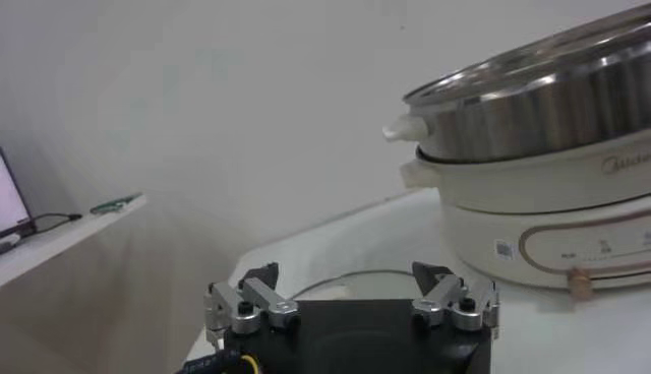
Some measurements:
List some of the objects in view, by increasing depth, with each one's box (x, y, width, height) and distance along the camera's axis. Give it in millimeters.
- stainless steel steamer pot: [404, 5, 247, 159], 248 mm
- white electric cooker: [384, 5, 267, 291], 279 mm
- computer monitor: [0, 148, 33, 90], 649 mm

